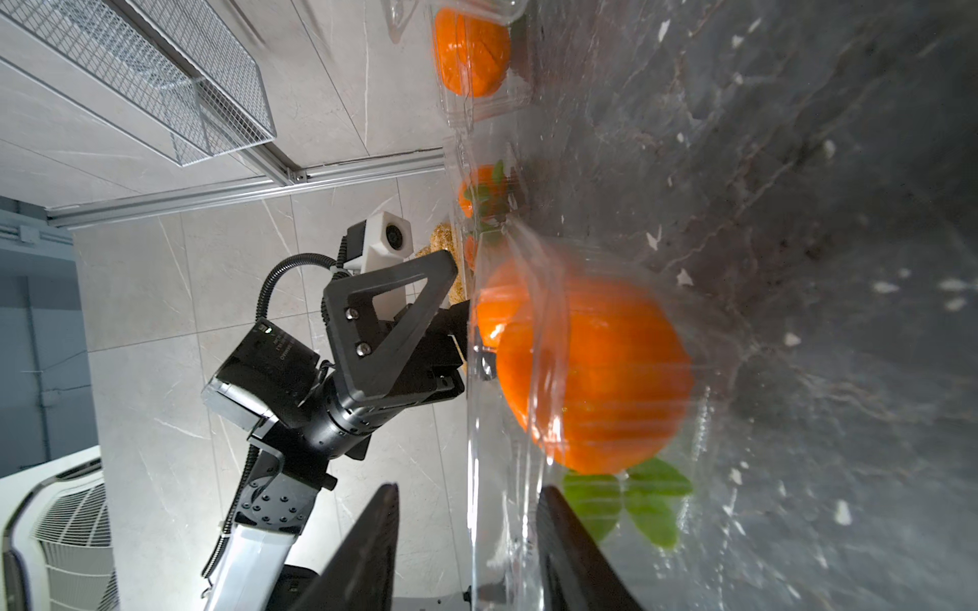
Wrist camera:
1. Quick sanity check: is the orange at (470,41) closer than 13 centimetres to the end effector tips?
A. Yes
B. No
B. No
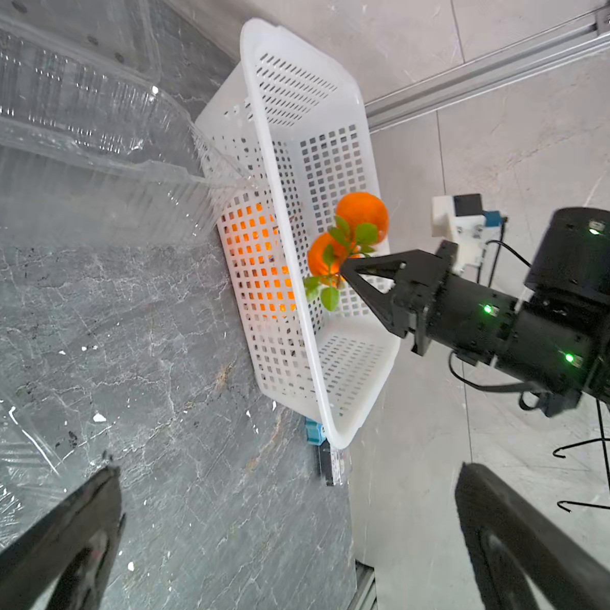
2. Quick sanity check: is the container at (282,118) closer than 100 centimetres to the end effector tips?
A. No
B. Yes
B. Yes
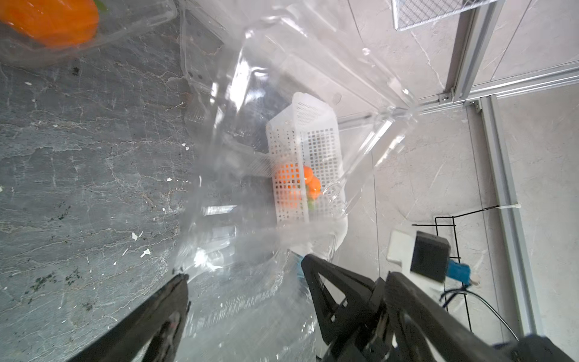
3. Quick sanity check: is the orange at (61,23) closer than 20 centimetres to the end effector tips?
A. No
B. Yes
A. No
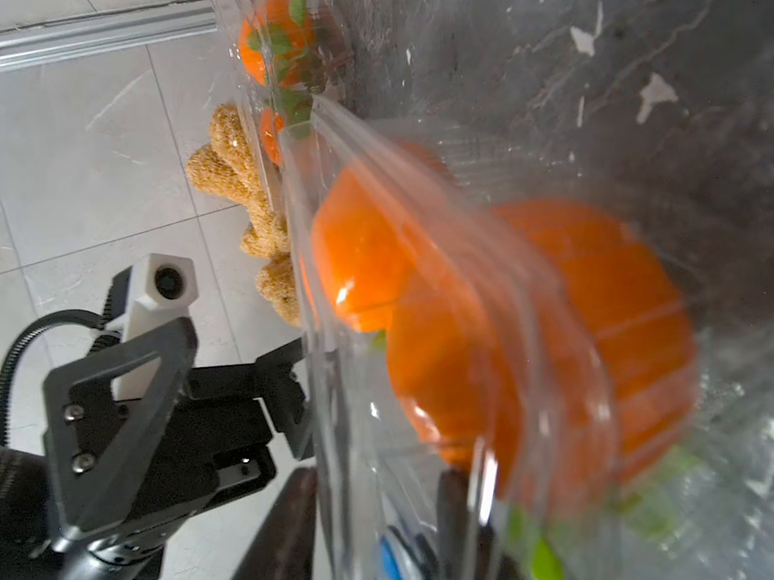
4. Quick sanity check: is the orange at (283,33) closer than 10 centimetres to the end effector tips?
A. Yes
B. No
B. No
